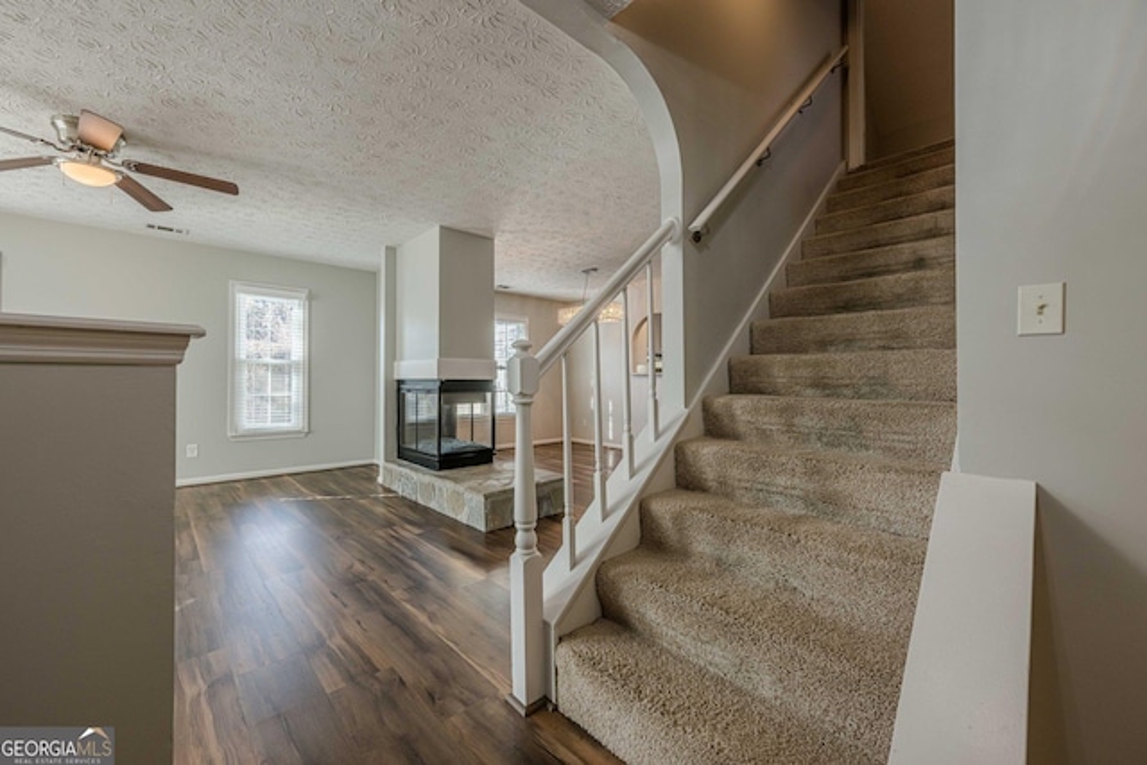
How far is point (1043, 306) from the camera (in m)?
1.010
